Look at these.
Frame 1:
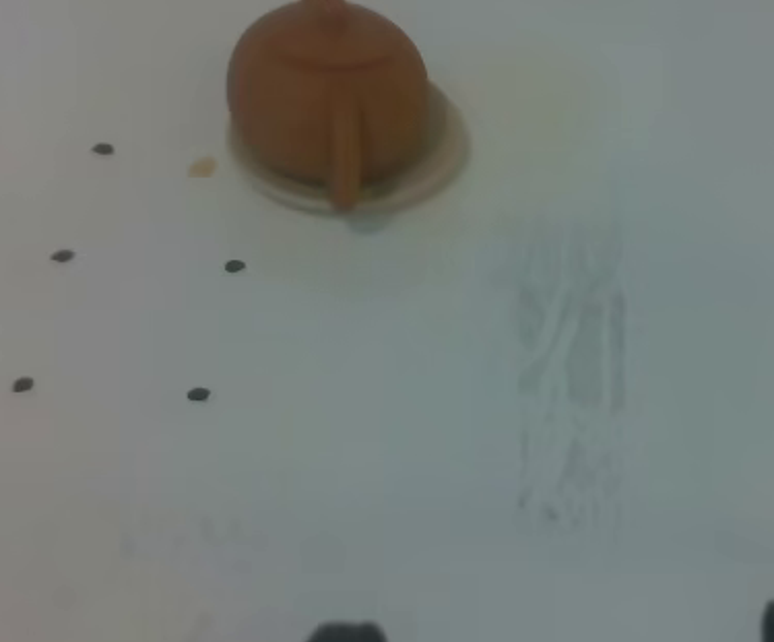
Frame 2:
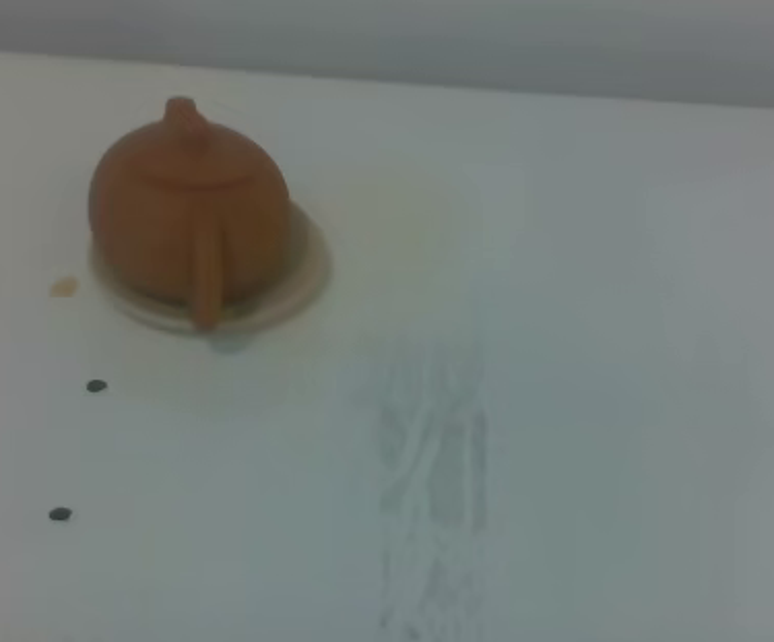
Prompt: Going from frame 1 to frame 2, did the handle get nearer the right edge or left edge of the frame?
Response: left edge

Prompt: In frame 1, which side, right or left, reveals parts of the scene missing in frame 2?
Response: left

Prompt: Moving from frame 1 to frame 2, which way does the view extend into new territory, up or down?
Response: up

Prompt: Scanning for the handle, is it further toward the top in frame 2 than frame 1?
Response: no

